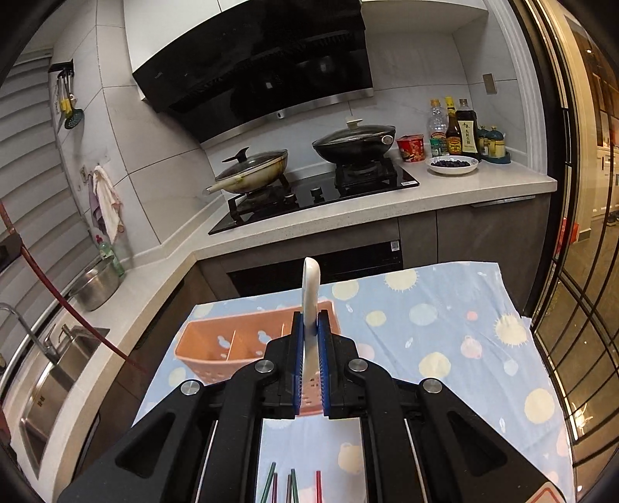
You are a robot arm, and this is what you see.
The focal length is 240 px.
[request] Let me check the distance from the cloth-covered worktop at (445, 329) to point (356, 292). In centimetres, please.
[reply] 18.0 centimetres.
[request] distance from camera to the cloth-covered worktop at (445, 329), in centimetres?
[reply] 32.1 centimetres.
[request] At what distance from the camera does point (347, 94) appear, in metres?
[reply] 0.878 metres.
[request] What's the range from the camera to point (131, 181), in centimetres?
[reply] 65.3 centimetres.
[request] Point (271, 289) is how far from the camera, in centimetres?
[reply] 84.0 centimetres.
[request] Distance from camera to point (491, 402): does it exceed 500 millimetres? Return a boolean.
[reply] False
